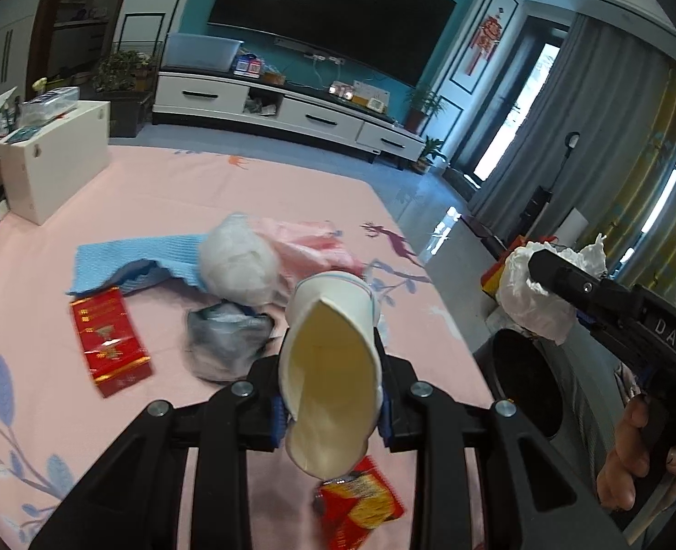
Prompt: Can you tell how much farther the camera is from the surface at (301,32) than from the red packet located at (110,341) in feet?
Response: 3.9

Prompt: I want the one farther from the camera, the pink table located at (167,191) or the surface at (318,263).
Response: pink table located at (167,191)

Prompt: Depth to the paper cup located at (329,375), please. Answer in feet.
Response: 0.3

